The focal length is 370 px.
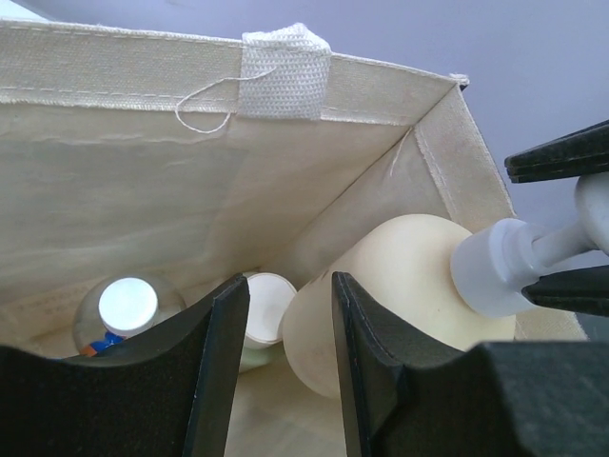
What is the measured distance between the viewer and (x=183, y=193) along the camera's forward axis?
0.692 ft

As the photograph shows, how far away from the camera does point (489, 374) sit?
0.032 metres

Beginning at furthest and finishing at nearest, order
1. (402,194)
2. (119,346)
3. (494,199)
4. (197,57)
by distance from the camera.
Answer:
1. (402,194)
2. (494,199)
3. (197,57)
4. (119,346)

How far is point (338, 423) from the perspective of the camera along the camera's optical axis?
225 mm

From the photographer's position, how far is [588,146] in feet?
0.275

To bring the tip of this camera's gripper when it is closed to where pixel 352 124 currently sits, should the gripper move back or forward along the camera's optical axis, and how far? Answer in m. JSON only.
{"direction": "forward", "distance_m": 0.031}

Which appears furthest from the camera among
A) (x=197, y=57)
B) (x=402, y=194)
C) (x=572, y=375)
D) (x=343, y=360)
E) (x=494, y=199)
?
(x=402, y=194)

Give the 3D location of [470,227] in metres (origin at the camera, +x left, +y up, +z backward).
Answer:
(-0.078, 0.003, -0.178)

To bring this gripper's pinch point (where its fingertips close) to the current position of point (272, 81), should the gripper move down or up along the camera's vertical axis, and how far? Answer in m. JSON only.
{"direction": "up", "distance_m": 0.079}

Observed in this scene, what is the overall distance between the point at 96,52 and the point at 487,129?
45.2 cm

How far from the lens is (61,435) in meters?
0.041

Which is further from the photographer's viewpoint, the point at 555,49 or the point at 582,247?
the point at 555,49

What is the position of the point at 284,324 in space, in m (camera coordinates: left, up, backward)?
(0.015, -0.056, -0.229)

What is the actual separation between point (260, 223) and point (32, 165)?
0.496ft

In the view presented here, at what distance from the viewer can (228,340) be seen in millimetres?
108

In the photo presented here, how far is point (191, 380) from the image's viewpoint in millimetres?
75

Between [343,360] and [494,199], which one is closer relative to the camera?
[343,360]

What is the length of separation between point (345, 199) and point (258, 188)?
0.204ft

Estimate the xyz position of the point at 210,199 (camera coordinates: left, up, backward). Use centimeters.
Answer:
(5.9, 2.1, -22.6)

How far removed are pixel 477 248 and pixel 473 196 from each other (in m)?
0.060

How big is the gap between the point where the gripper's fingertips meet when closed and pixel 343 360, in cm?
5.0

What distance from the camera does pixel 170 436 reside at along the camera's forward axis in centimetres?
6.8

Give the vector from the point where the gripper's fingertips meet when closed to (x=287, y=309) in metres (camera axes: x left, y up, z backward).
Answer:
(0.006, -0.030, -0.087)

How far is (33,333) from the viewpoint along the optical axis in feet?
0.982

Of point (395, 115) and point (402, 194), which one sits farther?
point (402, 194)

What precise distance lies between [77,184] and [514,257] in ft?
0.604
